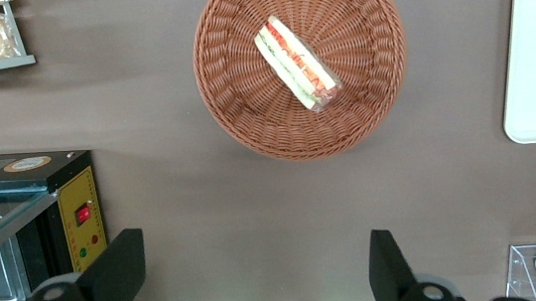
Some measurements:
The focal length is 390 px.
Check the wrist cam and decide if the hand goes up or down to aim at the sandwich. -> up
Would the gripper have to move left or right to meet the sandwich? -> right
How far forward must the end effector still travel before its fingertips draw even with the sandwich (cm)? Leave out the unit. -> 34.0
